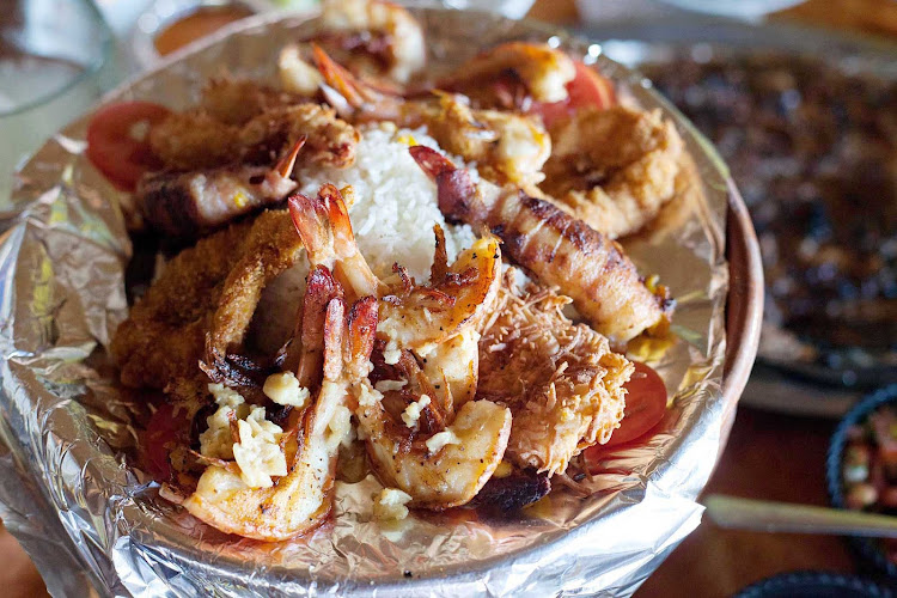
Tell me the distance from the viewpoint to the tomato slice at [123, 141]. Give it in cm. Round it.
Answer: It's 51 cm away.
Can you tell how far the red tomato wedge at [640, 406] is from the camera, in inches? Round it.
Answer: It's 17 in away.
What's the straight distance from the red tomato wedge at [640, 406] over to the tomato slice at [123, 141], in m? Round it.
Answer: Around 0.25 m.
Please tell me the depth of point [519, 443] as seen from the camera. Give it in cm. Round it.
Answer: Its depth is about 39 cm.
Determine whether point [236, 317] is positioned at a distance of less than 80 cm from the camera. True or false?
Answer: true
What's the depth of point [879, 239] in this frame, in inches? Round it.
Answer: Somewhere near 24 in.
